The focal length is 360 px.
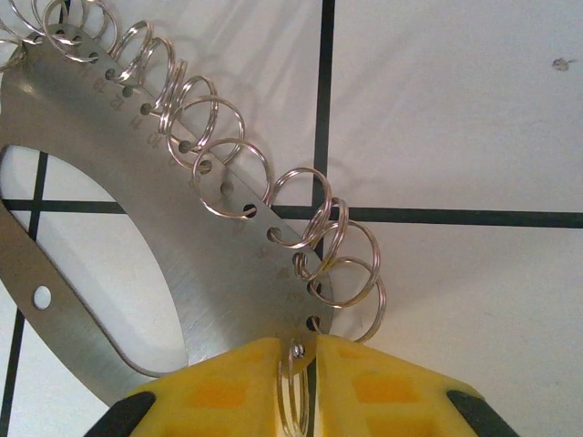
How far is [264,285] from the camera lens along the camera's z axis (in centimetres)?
10.2

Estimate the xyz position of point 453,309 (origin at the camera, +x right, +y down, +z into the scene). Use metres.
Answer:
(0.042, 0.023, 0.092)

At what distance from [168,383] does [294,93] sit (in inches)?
3.35

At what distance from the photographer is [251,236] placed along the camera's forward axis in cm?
10.5

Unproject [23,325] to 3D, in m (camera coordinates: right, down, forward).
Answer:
(-0.090, 0.035, 0.120)

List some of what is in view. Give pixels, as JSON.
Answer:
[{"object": "steel ring plate", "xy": [182, 254]}]

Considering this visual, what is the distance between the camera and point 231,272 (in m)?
0.105

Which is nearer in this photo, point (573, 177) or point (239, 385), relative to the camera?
point (239, 385)

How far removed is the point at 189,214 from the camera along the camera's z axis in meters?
0.110

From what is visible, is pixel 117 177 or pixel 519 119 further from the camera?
pixel 117 177

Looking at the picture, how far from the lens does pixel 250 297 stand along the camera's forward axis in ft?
0.337

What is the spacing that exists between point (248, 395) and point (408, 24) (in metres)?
0.107

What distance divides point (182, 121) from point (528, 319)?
112mm

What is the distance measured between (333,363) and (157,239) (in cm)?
6.8

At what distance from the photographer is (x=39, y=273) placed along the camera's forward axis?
0.121 meters

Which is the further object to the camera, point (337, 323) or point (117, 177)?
point (117, 177)

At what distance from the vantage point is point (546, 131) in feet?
0.306

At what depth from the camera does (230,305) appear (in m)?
0.104
